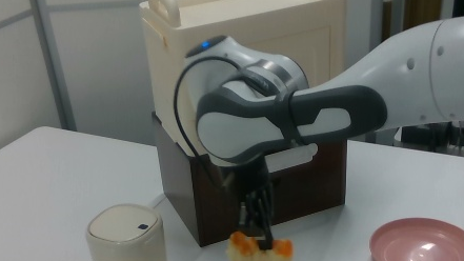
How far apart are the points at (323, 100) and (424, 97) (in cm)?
10.8
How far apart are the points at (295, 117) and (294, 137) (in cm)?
2.8
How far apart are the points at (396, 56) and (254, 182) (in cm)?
34.2
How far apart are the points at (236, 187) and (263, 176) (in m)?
0.046
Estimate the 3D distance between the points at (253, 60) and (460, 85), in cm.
29.9
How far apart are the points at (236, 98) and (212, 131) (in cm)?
5.0
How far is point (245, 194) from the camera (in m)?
0.987
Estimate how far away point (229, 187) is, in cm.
99.4
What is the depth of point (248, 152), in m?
0.807
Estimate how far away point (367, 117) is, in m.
0.706
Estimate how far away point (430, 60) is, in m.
0.668
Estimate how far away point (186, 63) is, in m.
0.894
